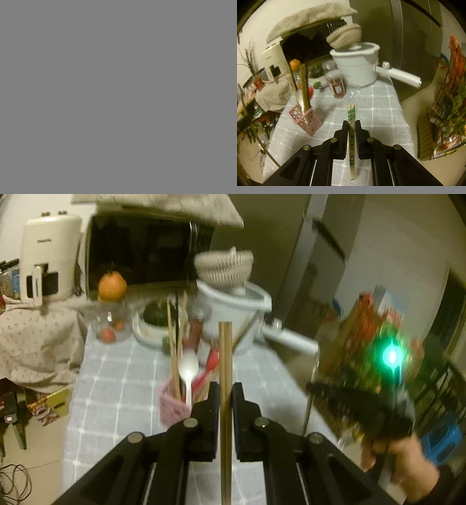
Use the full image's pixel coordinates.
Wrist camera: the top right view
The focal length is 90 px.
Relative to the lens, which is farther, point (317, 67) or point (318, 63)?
point (318, 63)

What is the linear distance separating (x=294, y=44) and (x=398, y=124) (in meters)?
0.680

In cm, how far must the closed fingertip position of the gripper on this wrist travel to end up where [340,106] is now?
23.3

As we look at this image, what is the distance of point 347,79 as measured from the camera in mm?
386

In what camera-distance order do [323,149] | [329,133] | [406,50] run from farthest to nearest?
1. [406,50]
2. [329,133]
3. [323,149]

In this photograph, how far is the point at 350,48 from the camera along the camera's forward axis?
0.341 m

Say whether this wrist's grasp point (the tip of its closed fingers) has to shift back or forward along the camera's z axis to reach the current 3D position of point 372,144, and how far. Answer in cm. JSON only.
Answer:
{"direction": "back", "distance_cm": 5.9}

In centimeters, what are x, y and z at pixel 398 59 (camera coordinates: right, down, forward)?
(25.3, -22.6, 40.0)

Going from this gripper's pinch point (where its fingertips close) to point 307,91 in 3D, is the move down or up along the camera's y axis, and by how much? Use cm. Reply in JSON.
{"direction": "up", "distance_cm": 5.8}

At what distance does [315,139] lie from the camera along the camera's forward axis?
268mm

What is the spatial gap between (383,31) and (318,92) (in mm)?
527

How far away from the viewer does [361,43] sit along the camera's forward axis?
0.386 m

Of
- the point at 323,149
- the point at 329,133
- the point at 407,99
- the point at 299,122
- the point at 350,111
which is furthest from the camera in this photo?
the point at 407,99

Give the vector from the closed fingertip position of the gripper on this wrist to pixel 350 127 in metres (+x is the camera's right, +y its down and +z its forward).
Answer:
(-0.004, -0.003, -0.024)

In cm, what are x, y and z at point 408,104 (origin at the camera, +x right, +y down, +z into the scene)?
(49.9, 3.7, 67.6)

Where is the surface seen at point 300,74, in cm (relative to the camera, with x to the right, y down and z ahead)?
(-11.1, -5.8, 16.1)

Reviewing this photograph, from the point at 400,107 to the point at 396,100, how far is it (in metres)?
0.036

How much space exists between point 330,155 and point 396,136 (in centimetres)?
24.5

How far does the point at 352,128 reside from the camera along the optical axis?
105 mm

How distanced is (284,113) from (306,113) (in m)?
0.269

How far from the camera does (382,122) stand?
0.280 metres

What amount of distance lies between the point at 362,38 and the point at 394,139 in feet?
2.132

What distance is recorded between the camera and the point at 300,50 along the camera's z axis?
42.0 cm

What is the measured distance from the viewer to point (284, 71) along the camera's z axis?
0.515 m

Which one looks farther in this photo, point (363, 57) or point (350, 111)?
point (363, 57)

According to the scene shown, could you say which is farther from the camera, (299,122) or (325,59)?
(325,59)

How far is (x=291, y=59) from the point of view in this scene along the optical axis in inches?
16.75
